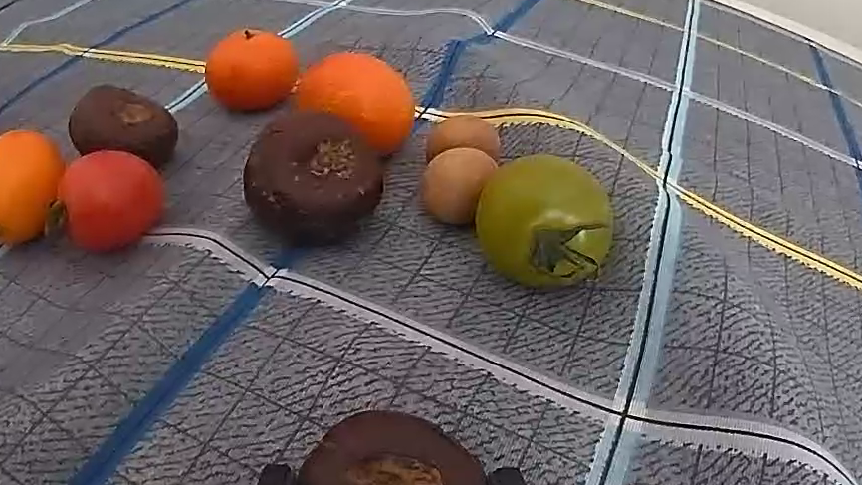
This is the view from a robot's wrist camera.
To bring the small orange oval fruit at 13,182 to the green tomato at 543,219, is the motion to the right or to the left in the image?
Right.
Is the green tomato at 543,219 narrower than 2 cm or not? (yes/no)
No.
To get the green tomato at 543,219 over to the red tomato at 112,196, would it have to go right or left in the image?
Left.
